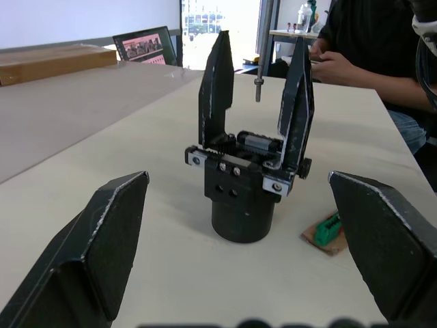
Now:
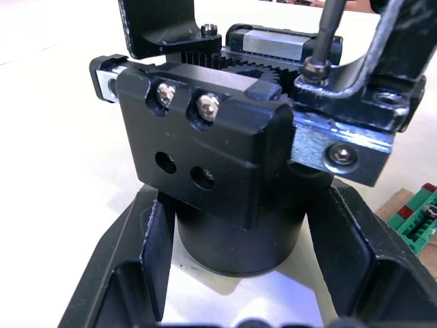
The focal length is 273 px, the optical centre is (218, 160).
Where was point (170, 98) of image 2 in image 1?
[224, 168]
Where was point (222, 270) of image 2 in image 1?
[240, 243]
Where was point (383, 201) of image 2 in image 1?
[324, 215]
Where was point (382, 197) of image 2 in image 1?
[323, 213]
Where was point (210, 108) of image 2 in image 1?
[237, 172]
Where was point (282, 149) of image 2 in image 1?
[261, 185]
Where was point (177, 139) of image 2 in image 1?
[225, 182]
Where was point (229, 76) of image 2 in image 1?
[243, 160]
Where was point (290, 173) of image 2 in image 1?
[265, 194]
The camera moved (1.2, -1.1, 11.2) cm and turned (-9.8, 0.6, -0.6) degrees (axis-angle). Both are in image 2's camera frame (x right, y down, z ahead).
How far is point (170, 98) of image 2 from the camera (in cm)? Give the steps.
Match in image 1: (224, 168)
Lens distortion: small
With the camera's turn undone = (224, 168) rotated by (9.8, -0.6, 0.6) degrees = (221, 121)
Shift in x = 221 − 170 = 51 px
Pixels from centre = 221 − 218 = 3 px
Depth = (focal length × move right − pixels from centre × move ahead) / shift = (273 × 1.2 − 3 × 11.2) / 51 = (327.6 − 33.6) / 51 = 294 / 51 = 5.8 cm
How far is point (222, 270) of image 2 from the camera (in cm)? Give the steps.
Match in image 1: (240, 243)
Lens distortion: small
With the camera's turn undone = (240, 243) rotated by (9.8, -0.6, 0.6) degrees = (236, 194)
Shift in y = 194 − 270 = -76 px
Pixels from centre = 194 − 160 = 34 px
Depth = (focal length × move down − pixels from centre × move ahead) / shift = (273 × (-1.1) − 34 × 11.2) / (-76) = (-300.3 − 380.8) / (-76) = -681.1 / (-76) = 9.0 cm
